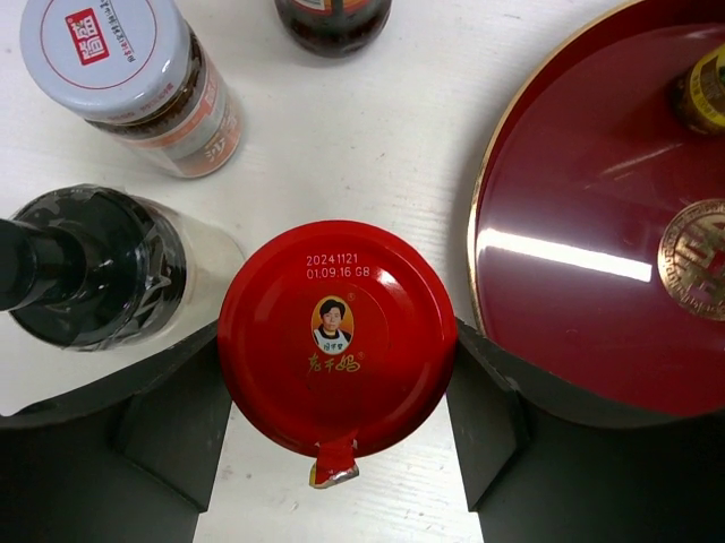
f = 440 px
Prompt: Tell me the distance from the viewpoint to the surface at [196, 388].
(a) 30.6 cm
(b) 21.7 cm
(c) 15.4 cm
(d) 10.9 cm
Response: (d)

Prompt: Tell me the distance from the viewpoint to the surface at [94, 222].
(a) 14.2 cm
(b) 27.8 cm
(c) 7.3 cm
Response: (a)

Prompt: Tell me the distance from the viewpoint to the surface at [245, 381].
(a) 11.9 cm
(b) 2.3 cm
(c) 6.9 cm
(d) 4.0 cm
Response: (a)

Prompt: Tell me the distance from the viewpoint to the surface at [136, 173].
(a) 41.4 cm
(b) 25.9 cm
Response: (b)

Prompt: Tell me the distance from the viewpoint to the surface at [482, 180].
(a) 23.0 cm
(b) 10.5 cm
Response: (a)

